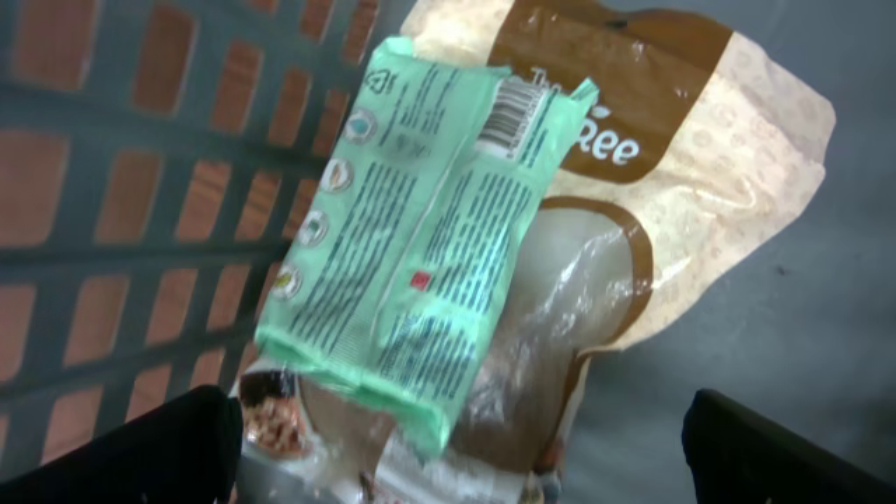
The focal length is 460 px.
Which way does the mint-green packet near <422, 238> have to go in the picture to reach the cream-and-brown pouch near <700, 156>? Up or down?
[A] down
[B] up
=> [B] up
If the camera-carrying gripper advances 0.03 metres, do the fingertips travel past the point even with the mint-green packet near <422, 238>?
[A] Yes
[B] No
=> [B] No
Using the mint-green packet near <422, 238> as the anchor, say whether the cream-and-brown pouch near <700, 156> is right or left of it in the image.
[A] left
[B] right
=> [B] right
